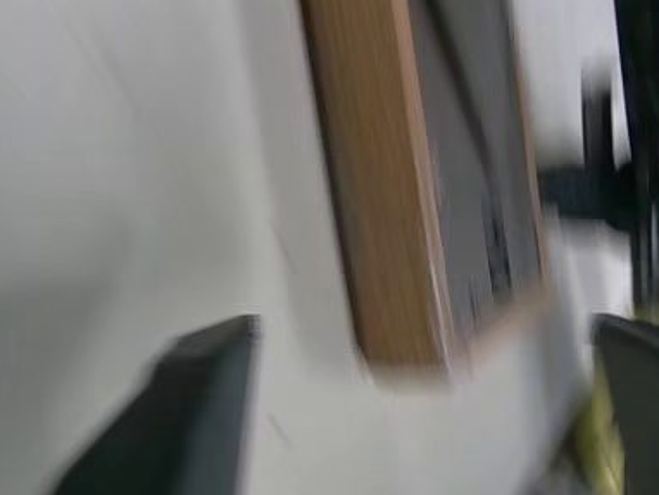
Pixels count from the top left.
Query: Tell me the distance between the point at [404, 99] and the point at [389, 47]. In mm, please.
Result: Around 13 millimetres.
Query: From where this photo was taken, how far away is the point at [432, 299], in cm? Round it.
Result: 18 centimetres, roughly.
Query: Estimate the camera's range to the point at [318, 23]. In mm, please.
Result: Around 179 millimetres.
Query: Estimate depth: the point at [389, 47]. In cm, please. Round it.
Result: The depth is 18 centimetres.
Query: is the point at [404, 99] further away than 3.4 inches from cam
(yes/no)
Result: yes
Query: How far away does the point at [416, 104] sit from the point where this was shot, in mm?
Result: Somewhere near 184 millimetres.
